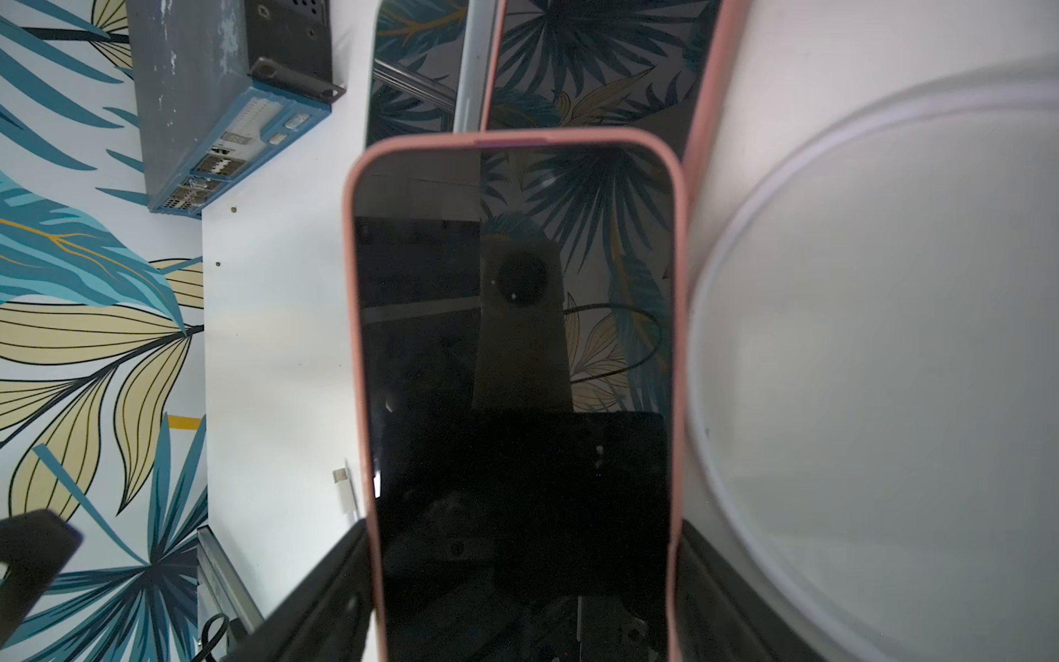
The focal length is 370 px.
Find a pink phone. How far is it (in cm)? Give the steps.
Location: (487, 263)
Edges: (360, 394), (683, 394)
Apparent size = 683 − 360 = 323 px
Actual size ≈ 7.2 cm
Depth = focal length × actual size / apparent size = 370 × 7.2 / 323 = 8.2 cm
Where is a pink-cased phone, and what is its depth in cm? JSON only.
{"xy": [538, 136], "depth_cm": 8.0}
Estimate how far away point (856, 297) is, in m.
0.076
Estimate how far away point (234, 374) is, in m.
0.388
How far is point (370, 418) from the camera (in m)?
0.082
